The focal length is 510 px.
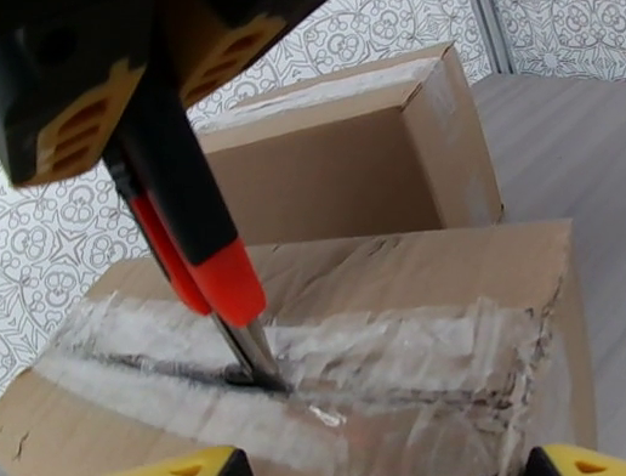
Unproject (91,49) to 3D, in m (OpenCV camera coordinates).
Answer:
(-0.030, -0.024, 0.059)

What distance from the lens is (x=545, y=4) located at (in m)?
0.67

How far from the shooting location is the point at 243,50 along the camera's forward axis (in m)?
0.10

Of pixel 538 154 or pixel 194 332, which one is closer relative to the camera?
pixel 194 332

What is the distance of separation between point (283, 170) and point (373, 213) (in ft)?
0.23

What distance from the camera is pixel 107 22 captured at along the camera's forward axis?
0.06 m

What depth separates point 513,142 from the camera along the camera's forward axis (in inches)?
21.37

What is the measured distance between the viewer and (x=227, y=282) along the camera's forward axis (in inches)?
4.46

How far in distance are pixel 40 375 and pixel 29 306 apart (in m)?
0.43

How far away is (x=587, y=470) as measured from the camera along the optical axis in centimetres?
7.3

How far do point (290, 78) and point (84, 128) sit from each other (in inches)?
23.86

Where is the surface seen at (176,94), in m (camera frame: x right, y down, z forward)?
(-0.029, -0.029, 0.100)

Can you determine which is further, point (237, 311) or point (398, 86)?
point (398, 86)

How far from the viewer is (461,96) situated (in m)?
0.37

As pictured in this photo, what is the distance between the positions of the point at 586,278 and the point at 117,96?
341 mm

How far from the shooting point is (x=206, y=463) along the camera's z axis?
8.2 centimetres

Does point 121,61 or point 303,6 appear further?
point 303,6

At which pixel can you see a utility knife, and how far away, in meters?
(214, 268), 0.111 meters
